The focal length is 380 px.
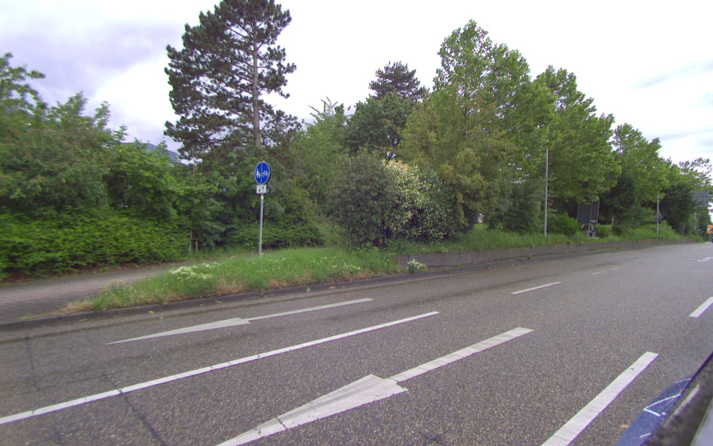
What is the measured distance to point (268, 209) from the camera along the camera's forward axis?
1834 centimetres

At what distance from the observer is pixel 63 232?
407 inches

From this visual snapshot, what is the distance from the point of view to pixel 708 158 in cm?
6536

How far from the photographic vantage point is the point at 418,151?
1757cm

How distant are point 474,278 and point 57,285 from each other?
10829mm

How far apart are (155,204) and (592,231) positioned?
27.2 m

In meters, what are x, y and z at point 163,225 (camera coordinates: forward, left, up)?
(13.44, 6.89, -0.07)

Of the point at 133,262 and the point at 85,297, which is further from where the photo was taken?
the point at 133,262

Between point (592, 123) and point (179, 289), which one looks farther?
point (592, 123)

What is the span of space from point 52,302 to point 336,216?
800cm

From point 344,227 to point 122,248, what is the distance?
7057mm

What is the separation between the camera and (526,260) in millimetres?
17239

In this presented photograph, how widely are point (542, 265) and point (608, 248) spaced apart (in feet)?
46.9

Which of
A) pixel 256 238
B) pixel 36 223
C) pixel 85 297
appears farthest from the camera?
pixel 256 238

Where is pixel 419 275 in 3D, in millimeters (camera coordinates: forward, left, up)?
(12018, -1990, -1579)

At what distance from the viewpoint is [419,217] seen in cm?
1394

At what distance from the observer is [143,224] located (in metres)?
12.7

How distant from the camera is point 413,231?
1336 cm

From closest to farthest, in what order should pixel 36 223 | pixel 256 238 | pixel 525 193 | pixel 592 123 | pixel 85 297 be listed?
1. pixel 85 297
2. pixel 36 223
3. pixel 256 238
4. pixel 525 193
5. pixel 592 123

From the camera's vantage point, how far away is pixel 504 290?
30.2ft

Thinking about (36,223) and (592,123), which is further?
(592,123)

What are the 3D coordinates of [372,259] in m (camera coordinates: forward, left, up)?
(11.04, -0.45, -1.01)

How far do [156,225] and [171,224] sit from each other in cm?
51
